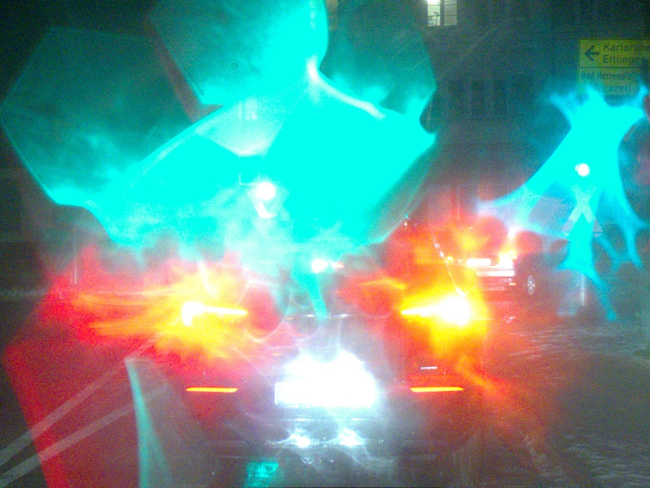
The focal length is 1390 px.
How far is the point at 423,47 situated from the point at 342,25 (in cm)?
299

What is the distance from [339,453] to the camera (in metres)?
7.18

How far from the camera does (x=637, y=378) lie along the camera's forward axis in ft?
42.7

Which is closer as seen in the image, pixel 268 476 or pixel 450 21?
pixel 268 476

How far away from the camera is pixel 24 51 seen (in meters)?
64.0

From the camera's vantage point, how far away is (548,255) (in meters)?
25.3

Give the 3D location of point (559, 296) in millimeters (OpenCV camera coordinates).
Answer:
(4261, 950, 25294)

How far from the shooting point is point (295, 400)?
7.22 metres

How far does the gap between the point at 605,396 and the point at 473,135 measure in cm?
3618

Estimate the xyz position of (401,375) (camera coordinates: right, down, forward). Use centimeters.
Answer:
(40, 69, 734)

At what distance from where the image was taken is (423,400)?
7.23m

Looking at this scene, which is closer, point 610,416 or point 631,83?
point 610,416

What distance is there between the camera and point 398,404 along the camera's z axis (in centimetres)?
724

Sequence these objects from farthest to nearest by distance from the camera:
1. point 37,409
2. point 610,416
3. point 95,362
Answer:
point 95,362 → point 37,409 → point 610,416

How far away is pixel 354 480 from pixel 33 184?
4369 cm

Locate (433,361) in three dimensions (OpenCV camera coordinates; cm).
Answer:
(56, 61, 727)

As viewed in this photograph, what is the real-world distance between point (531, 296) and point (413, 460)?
60.5ft

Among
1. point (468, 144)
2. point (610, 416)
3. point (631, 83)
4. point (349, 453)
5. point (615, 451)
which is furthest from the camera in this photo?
point (468, 144)

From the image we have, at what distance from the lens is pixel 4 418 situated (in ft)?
38.4

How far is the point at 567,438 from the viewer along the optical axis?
9.69 m

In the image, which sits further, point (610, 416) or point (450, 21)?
point (450, 21)

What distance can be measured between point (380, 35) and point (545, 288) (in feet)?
68.4

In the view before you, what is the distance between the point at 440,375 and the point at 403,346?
9.8 inches
